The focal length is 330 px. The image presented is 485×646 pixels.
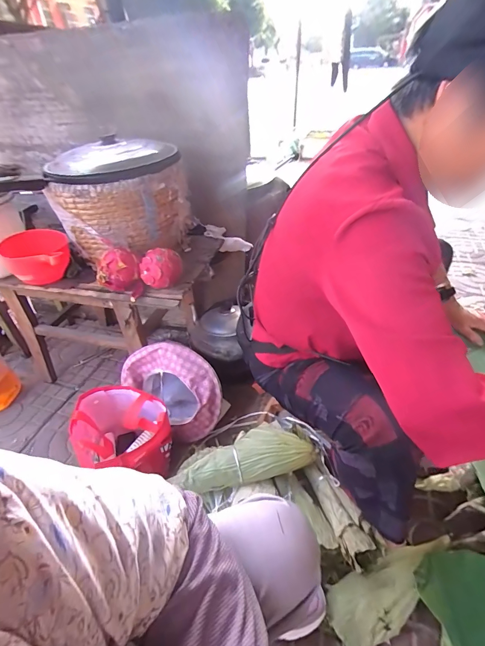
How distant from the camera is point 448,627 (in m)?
0.575

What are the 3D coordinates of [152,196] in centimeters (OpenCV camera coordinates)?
(-21.2, -29.9, 77.7)

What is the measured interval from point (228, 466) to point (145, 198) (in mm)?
650

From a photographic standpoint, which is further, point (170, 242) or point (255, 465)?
point (170, 242)

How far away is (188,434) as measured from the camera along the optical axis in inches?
35.54

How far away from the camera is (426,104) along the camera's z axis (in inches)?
17.03

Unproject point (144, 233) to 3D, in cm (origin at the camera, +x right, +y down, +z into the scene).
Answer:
(-24.8, -22.6, 83.2)

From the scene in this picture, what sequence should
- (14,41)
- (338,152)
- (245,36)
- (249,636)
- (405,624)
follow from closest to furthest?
(249,636), (338,152), (405,624), (245,36), (14,41)

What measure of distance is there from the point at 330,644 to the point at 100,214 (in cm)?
98.5

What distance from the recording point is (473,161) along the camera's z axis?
17.34 inches

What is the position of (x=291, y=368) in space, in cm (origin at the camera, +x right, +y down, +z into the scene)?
(10.2, 9.4, 68.3)

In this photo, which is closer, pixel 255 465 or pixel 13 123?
pixel 255 465

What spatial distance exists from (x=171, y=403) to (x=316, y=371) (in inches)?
20.35

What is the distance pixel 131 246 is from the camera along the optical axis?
841mm

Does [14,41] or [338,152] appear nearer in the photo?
[338,152]

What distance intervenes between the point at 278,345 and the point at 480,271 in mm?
1453

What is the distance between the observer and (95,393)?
836 millimetres

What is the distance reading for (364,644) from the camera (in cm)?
59.1

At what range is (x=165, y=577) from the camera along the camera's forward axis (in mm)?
247

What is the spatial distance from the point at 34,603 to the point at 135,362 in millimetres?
788

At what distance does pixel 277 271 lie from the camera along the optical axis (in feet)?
2.118

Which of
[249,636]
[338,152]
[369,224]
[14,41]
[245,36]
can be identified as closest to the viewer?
[249,636]

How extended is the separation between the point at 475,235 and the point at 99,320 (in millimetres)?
2122
